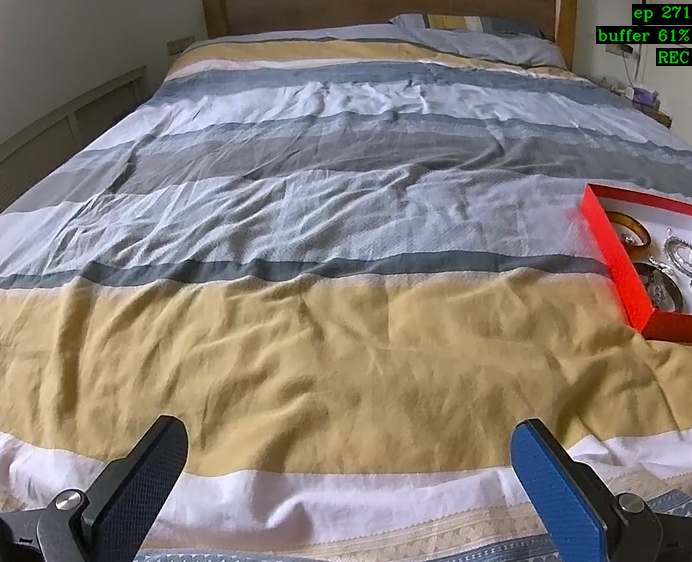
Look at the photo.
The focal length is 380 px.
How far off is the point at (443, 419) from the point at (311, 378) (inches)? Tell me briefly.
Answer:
Estimated: 3.4 in.
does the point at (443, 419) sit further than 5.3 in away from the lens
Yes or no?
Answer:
yes
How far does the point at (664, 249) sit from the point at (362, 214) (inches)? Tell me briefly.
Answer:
Best guess: 14.4 in.
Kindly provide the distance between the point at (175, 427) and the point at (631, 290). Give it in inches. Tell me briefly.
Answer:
Roughly 13.7 in.
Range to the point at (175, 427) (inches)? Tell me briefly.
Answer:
Approximately 3.7 in.
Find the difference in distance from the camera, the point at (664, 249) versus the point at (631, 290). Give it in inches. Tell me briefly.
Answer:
Depth difference is 2.7 in.
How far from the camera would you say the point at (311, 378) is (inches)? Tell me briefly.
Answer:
I'd estimate 9.2 in.
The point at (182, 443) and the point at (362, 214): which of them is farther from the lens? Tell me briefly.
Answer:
I think the point at (362, 214).
